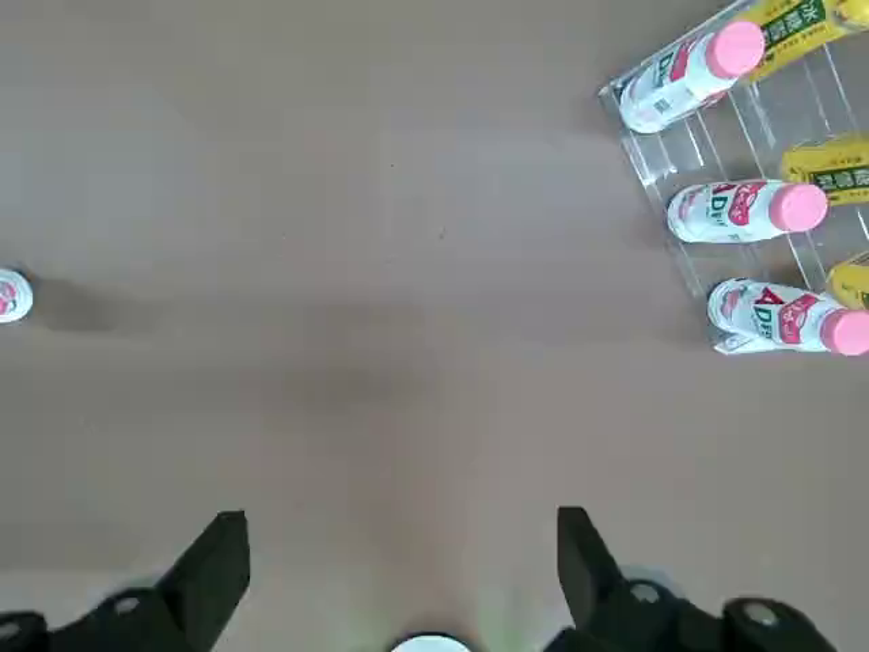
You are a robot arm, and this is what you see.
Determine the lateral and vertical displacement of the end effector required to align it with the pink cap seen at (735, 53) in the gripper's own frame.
24.2 centimeters right, then 23.9 centimeters up

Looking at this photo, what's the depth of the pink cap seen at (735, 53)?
around 41.0 centimeters

